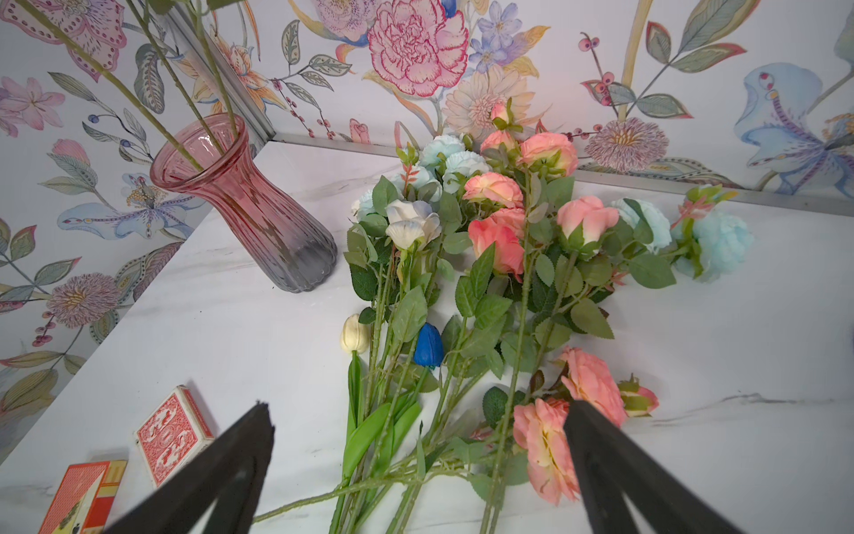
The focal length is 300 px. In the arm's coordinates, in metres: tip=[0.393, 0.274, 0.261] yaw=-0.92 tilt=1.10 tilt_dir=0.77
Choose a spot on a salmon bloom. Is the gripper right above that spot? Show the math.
Salmon bloom: at (550, 449)
Spot straight below the gripper: (473, 463)
Offset right in the picture: about 0.062 m
Offset up in the picture: about 0.008 m
Picture right, in the arm's axes = (cos(yaw), sin(yaw)) = (cos(-0.92), sin(-0.92)) = (0.606, -0.796)
Picture up, in the arm's axes = (-sin(yaw), cos(yaw)) = (0.796, 0.606)
Move = offset right * picture right + offset up * picture up = 0.062 * (0.606, -0.796) + 0.008 * (0.796, 0.606) = (0.044, -0.045) m
New position = tip + move = (0.393, 0.274) + (0.044, -0.045) = (0.437, 0.229) m
Length of the move = sqrt(0.044^2 + (-0.045)^2) = 0.063 m
Lined up (within 0.02 m)? 0.063 >= 0.02, so no
